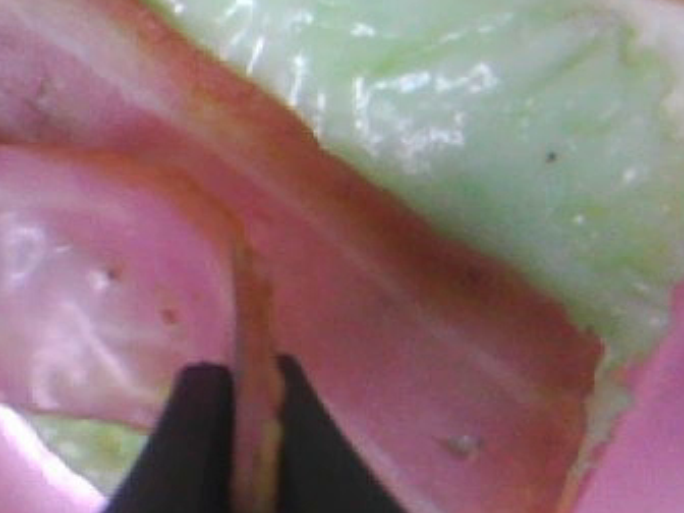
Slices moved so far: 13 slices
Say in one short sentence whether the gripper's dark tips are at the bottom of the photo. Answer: Yes, the dark gripper tips are at the bottom of the photo.
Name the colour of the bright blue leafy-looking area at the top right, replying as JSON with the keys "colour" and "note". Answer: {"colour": "pale green", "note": "The leafy-looking area at the top right is not bright blue."}
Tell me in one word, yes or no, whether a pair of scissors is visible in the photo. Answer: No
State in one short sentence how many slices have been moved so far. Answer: So far, 13 slices have been moved.
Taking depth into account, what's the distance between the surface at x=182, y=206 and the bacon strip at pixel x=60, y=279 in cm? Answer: 2.1 cm.
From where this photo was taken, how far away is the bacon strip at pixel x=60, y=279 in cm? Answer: 14.5 cm.
